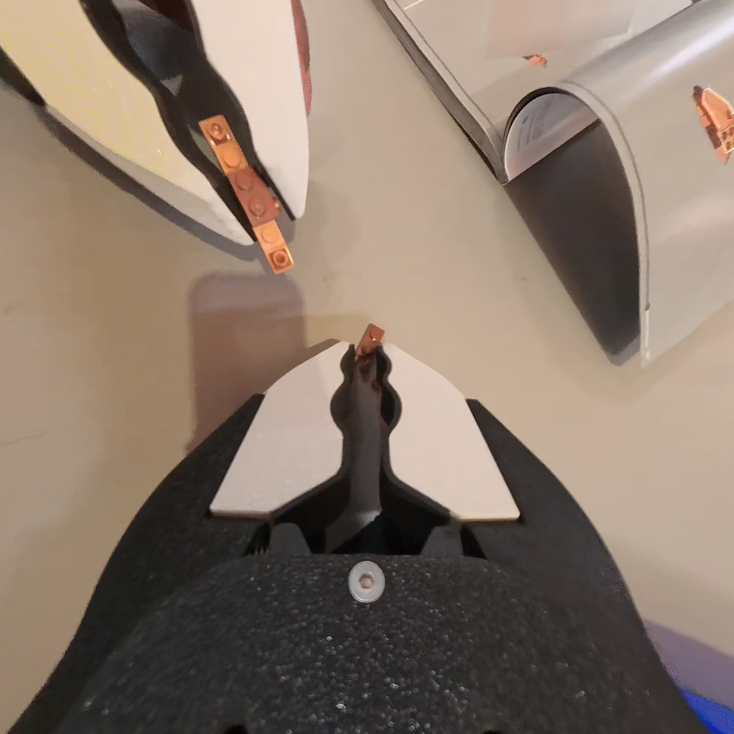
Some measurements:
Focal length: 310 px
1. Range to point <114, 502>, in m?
That's 0.126 meters.
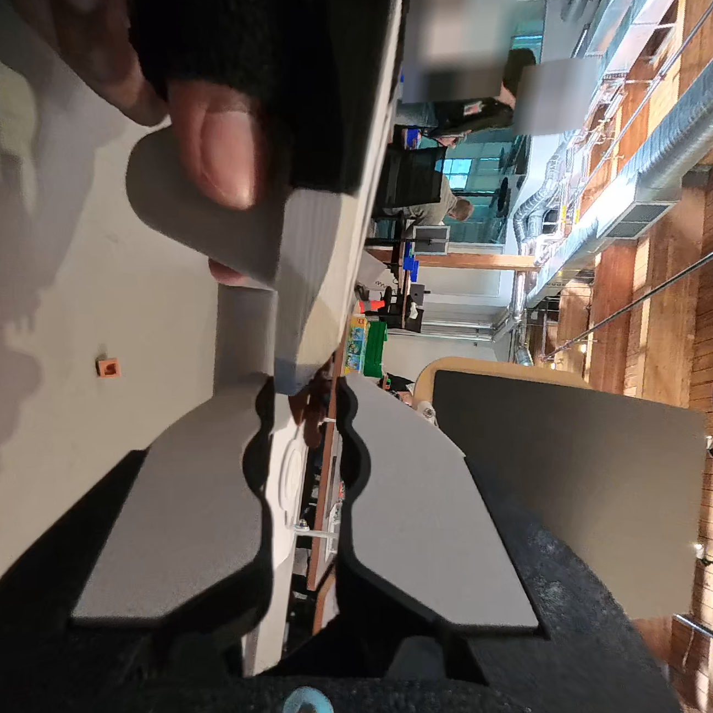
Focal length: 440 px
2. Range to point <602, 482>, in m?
That's 0.594 meters.
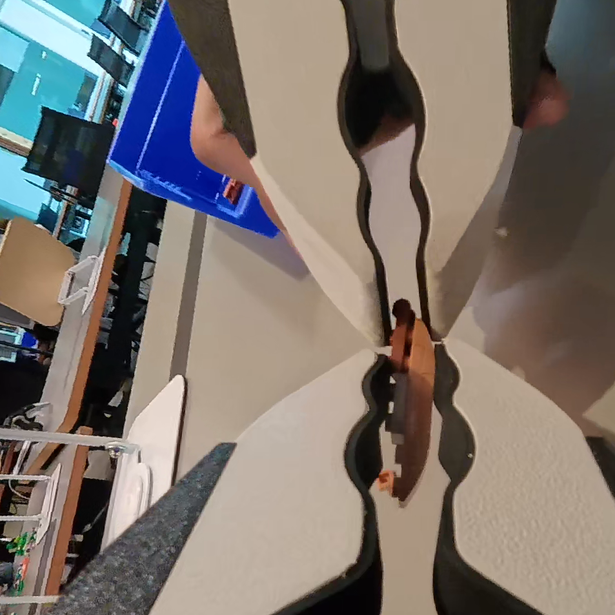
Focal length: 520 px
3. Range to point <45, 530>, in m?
That's 1.685 meters.
